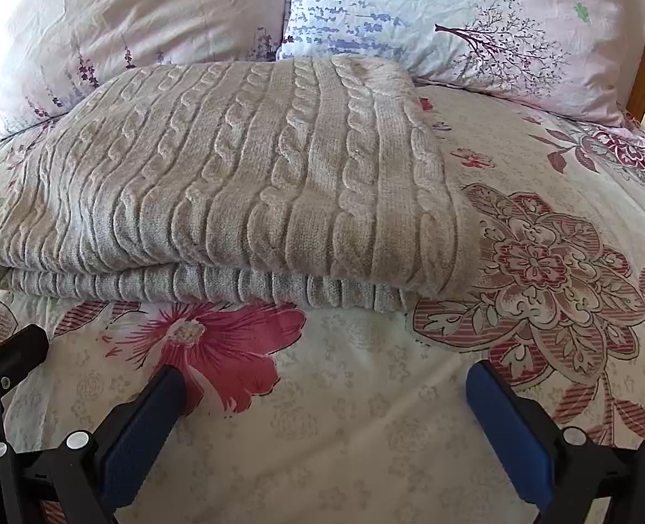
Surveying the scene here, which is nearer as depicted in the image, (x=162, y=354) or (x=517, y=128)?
(x=162, y=354)

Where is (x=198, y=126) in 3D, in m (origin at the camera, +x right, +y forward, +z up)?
(-0.057, 0.138, 0.062)

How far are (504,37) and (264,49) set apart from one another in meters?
0.245

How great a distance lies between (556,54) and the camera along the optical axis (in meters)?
0.224

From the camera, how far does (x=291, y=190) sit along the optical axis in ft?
0.363

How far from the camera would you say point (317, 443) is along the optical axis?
0.291 ft

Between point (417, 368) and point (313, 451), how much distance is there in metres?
0.043

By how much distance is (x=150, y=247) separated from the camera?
0.106 meters

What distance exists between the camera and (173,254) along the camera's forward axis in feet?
0.349

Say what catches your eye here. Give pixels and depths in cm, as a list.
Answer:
- bedspread (573, 298): 12.3 cm

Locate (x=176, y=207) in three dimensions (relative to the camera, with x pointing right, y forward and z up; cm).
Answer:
(-4.8, 10.3, 1.8)

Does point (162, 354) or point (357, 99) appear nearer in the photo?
point (162, 354)

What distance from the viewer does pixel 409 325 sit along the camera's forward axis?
0.117 meters

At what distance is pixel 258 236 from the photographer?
98 millimetres

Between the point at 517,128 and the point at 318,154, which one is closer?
the point at 318,154

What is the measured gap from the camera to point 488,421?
84 mm

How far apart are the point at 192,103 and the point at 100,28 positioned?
0.838 feet

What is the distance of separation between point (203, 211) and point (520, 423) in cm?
11.0
